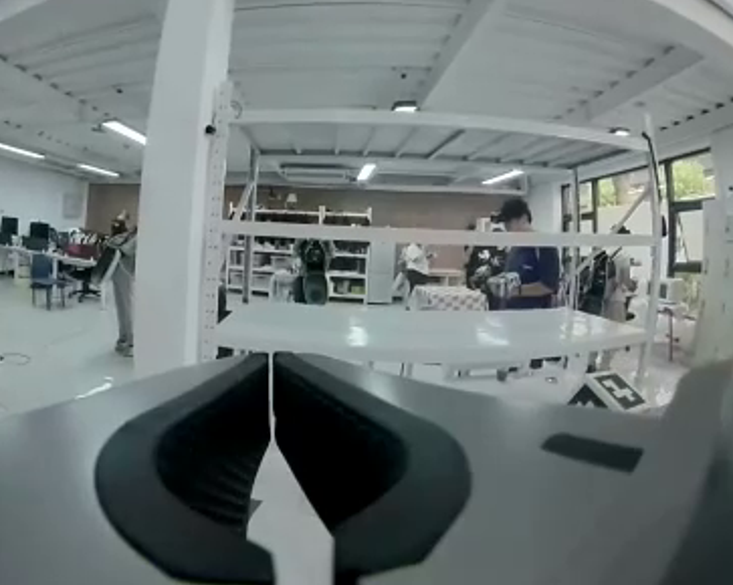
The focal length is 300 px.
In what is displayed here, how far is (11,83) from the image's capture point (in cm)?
118.4

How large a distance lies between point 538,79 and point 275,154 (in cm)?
268.5

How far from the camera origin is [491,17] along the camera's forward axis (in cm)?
138.5

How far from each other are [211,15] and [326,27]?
49.11 inches

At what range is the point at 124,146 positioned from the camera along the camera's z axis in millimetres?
2907

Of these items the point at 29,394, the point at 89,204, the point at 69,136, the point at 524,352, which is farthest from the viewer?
the point at 89,204

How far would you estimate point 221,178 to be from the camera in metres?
0.962

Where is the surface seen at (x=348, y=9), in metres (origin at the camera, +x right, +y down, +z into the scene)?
(0.017, -1.775, 1.445)

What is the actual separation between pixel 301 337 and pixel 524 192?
4880 mm

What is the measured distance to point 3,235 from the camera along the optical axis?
261.9 cm

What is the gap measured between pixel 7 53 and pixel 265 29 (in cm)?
242.1

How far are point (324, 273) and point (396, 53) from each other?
265.5 centimetres

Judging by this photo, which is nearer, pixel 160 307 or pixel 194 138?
pixel 194 138

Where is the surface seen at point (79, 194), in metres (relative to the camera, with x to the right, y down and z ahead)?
(-4.335, -1.295, 3.145)

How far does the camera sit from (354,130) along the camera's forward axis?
43.49 inches

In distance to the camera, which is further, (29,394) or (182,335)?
(29,394)

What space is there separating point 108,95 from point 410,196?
169.39 inches

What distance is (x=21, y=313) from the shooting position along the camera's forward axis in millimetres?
2548

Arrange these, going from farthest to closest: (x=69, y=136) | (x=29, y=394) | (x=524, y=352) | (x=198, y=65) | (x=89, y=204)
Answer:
(x=89, y=204) → (x=69, y=136) → (x=29, y=394) → (x=524, y=352) → (x=198, y=65)

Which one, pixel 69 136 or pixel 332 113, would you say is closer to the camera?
pixel 332 113

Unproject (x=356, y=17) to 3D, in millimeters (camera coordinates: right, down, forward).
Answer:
(65, -1787, 1535)

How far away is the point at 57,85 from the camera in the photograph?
1.553 m

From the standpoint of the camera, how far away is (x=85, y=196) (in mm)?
3171
